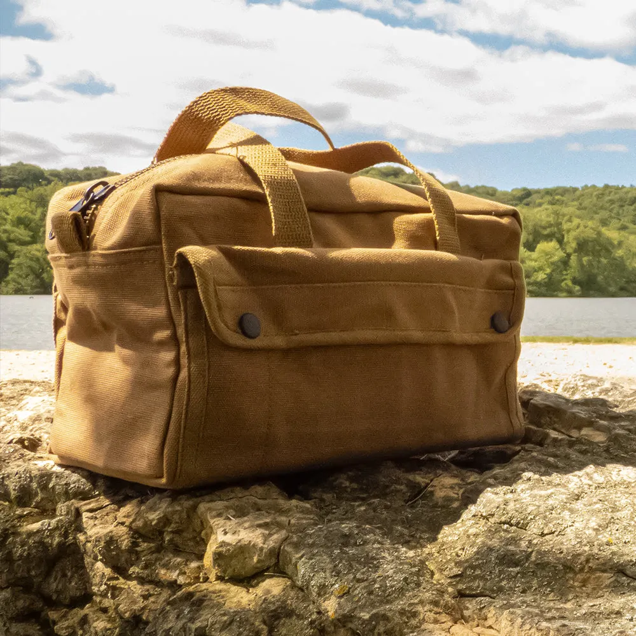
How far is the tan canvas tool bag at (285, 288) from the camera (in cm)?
59.6
